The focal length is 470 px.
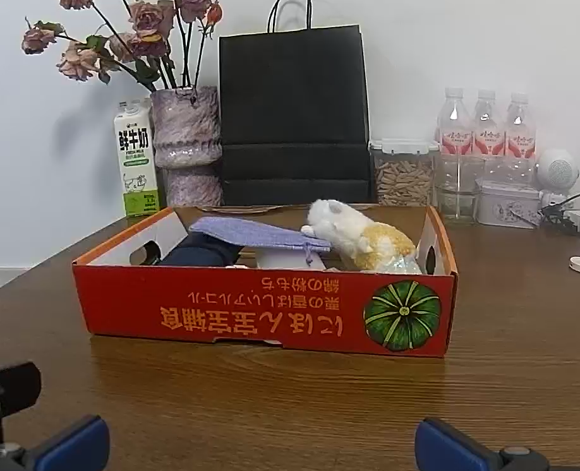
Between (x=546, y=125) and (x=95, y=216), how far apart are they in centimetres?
99.2

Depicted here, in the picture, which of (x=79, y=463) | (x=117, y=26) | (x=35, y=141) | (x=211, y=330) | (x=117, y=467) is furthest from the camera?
(x=35, y=141)

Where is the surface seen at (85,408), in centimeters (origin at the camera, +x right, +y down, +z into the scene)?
(-15.0, 12.3, 30.4)

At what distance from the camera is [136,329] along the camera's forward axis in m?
0.400

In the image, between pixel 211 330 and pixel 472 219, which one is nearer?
pixel 211 330

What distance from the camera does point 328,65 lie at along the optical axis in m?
0.747

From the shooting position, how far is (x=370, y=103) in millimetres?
855

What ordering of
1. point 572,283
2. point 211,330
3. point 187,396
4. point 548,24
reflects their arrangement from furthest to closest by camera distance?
point 548,24 → point 572,283 → point 211,330 → point 187,396

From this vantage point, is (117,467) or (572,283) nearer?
(117,467)

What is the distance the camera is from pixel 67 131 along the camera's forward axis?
3.291 ft

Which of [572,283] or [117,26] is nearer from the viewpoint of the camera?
[572,283]

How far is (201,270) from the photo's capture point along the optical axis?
36.6 cm

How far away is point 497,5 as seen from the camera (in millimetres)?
743

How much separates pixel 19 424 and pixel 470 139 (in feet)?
2.582

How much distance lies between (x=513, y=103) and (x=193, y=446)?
0.792 meters

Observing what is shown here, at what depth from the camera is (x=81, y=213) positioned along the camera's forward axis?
1.052 m

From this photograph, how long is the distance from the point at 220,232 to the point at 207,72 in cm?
53.7

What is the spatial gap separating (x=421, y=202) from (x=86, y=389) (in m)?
0.619

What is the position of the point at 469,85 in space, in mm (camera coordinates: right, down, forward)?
(332, -287, 801)

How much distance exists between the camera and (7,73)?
99.0 centimetres

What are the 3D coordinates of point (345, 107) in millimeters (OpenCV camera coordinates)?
(92, -214, 758)

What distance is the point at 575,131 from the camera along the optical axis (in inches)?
30.41

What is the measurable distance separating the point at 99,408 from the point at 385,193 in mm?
603
